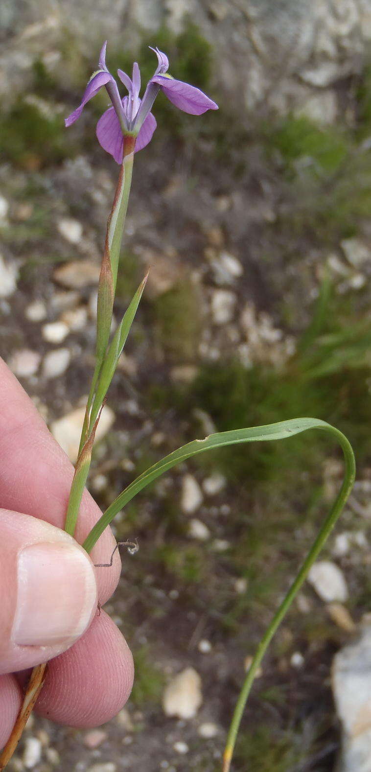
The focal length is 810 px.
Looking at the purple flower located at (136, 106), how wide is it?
Maybe 2.0 cm.
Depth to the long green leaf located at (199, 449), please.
Roughly 11.4 cm from the viewpoint.
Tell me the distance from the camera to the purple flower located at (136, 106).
Its depth is about 11.6 cm.
